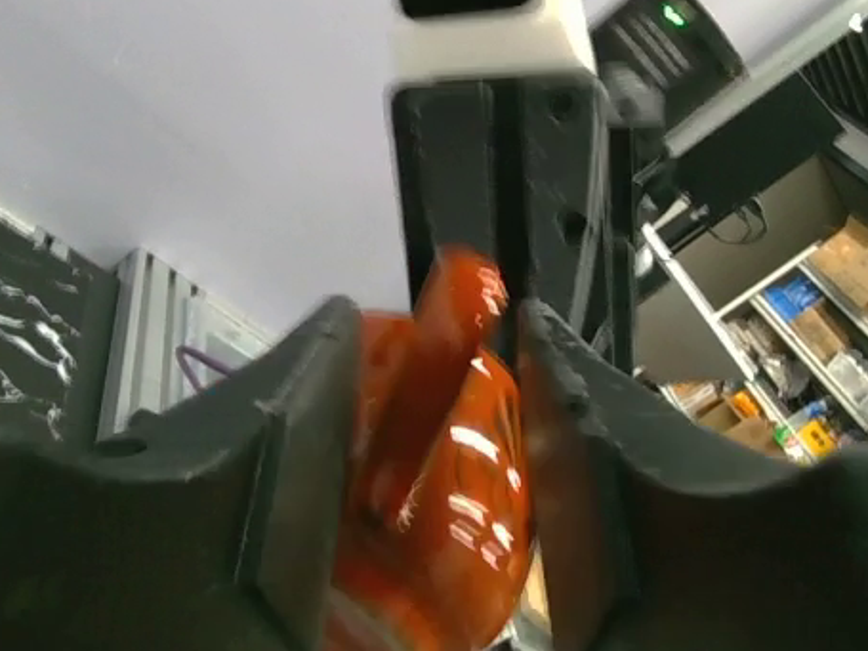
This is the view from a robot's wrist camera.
Prompt: How big is the sideways gap from the hand to the orange handle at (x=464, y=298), and which way? Give it in inches.
Response: 0.2 in to the right

Prompt: From the tips of the fingers, how far is it to the squat orange-red mug? Give it in inches.
Response: 1.6 in

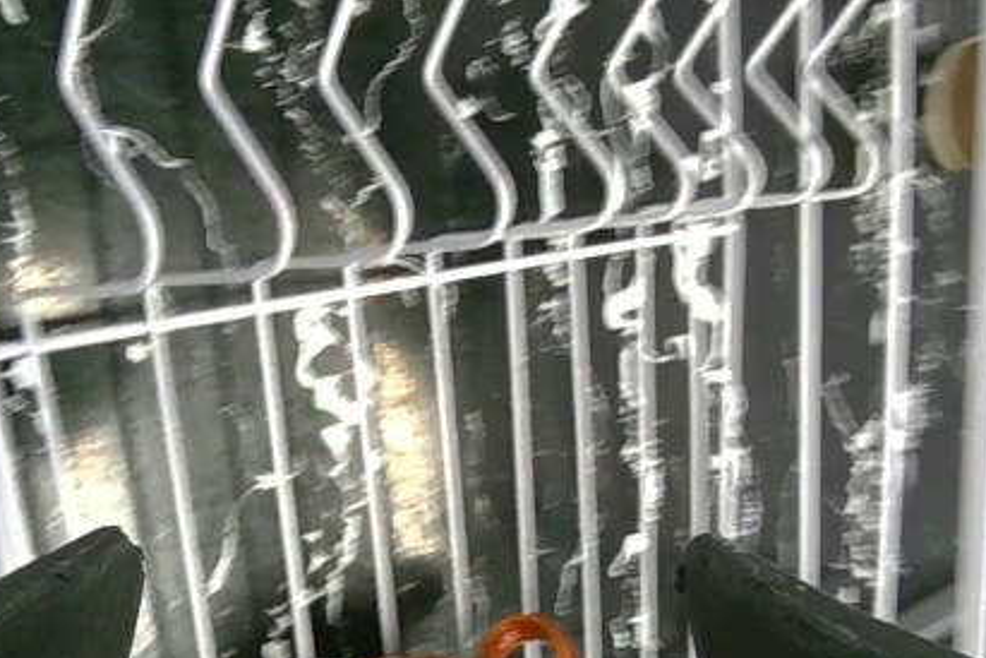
Prompt: How big is the sideways gap from the hand to the orange handle, and which way? Give it in inches.
Response: 1.4 in to the right

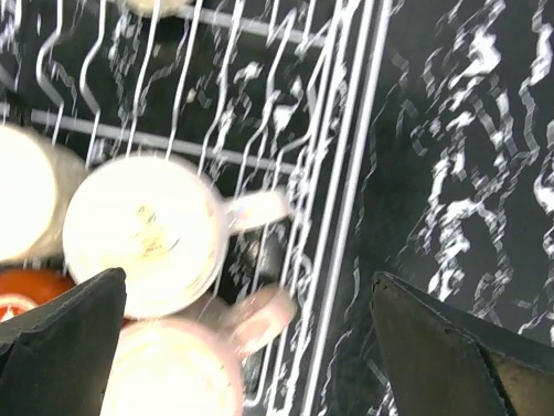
Prompt: How big is the sideways gap from the hand to the cream mug at (x=147, y=217), and which way? Give it in inches.
Response: 2.0 in to the left

